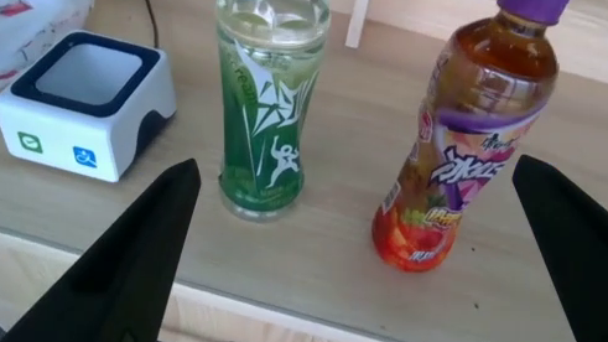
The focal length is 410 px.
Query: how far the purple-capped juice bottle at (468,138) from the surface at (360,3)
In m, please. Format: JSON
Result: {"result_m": 0.37}
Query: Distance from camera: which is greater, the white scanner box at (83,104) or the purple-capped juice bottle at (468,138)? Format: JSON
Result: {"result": "white scanner box"}
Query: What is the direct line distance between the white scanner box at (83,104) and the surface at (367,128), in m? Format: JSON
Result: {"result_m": 0.27}
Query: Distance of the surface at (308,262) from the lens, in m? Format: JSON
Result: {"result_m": 0.32}
